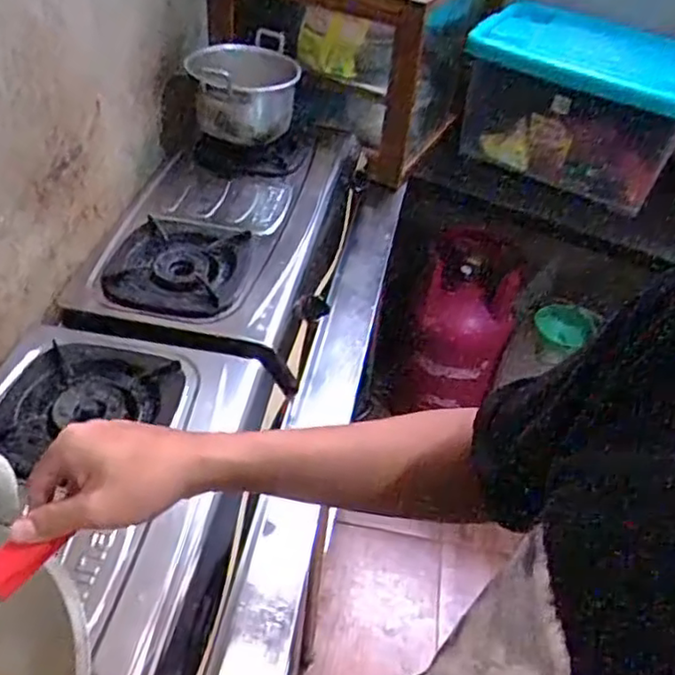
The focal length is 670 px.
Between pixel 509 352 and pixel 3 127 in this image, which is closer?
pixel 3 127

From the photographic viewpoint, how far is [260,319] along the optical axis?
3.303 feet

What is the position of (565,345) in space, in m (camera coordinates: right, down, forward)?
(0.564, 0.021, 1.672)

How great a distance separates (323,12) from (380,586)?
4.474 feet

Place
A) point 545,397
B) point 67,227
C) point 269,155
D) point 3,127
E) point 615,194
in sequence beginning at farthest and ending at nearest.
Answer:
point 545,397, point 615,194, point 269,155, point 67,227, point 3,127

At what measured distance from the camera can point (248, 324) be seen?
1.004 meters

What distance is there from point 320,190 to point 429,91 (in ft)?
1.142

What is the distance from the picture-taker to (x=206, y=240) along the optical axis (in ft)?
3.705

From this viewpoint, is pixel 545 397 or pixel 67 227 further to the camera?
pixel 545 397

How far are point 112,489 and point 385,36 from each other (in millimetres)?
1202

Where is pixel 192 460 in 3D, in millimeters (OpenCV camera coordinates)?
(-95, 80, 440)

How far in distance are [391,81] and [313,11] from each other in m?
0.254

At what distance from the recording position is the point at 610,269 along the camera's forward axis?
163.9 cm

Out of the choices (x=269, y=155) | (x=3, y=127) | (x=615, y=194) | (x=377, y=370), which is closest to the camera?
(x=3, y=127)

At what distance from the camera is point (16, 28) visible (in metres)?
0.846

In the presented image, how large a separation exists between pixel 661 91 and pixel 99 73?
1052 millimetres

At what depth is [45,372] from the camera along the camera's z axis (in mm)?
876

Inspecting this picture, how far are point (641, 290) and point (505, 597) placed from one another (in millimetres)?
1540

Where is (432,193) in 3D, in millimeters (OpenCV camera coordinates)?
(236, -359, 1681)

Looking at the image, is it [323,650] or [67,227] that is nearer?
[67,227]

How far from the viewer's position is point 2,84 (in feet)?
2.801

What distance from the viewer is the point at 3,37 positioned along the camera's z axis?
0.827m

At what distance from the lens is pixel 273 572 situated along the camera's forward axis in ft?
5.114
